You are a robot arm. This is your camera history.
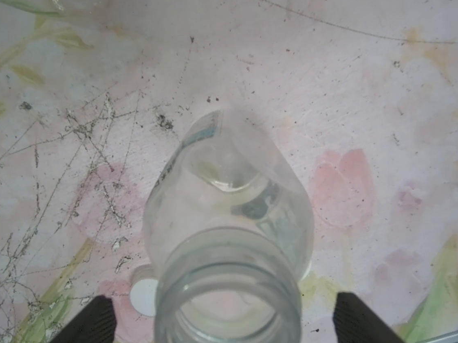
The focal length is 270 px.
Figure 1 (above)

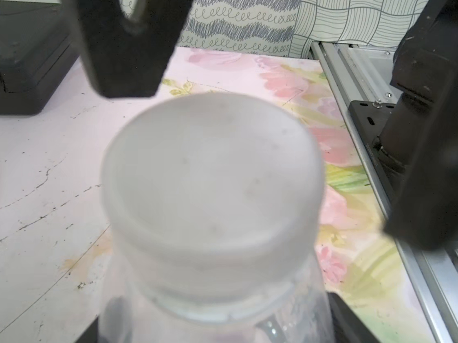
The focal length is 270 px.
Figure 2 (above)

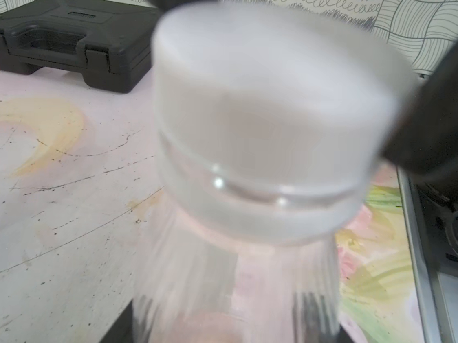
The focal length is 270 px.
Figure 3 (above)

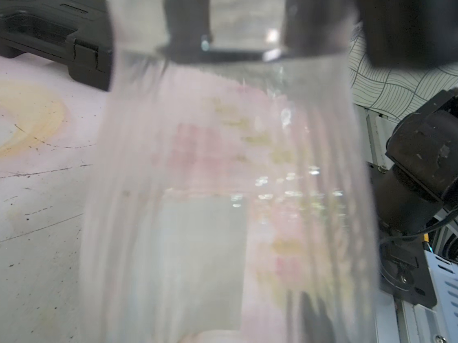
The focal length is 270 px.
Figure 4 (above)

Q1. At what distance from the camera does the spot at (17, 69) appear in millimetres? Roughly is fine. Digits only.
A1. 393

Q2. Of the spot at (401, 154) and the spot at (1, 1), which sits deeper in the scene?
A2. spot at (1, 1)

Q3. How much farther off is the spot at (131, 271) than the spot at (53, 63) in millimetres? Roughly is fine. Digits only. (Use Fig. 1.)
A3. 52

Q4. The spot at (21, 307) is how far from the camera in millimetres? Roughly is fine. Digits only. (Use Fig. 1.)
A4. 267

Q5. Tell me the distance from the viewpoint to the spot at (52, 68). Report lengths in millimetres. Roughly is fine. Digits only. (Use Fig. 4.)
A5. 415

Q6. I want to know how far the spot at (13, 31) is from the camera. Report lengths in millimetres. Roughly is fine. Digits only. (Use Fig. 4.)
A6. 380

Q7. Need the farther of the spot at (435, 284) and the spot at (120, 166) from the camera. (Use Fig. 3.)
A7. spot at (120, 166)

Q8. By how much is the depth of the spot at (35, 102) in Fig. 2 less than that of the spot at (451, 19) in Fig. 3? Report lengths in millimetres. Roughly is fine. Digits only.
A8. 153

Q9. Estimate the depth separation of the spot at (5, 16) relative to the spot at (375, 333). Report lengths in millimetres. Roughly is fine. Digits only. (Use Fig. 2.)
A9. 143

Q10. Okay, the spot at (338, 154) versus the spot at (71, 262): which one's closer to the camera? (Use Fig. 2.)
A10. spot at (71, 262)

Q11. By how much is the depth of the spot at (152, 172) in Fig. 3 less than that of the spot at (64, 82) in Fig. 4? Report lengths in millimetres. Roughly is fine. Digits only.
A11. 97

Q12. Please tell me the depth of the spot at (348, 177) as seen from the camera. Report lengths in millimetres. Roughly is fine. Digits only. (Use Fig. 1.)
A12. 229

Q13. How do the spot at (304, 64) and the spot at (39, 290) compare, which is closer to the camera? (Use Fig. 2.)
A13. spot at (39, 290)

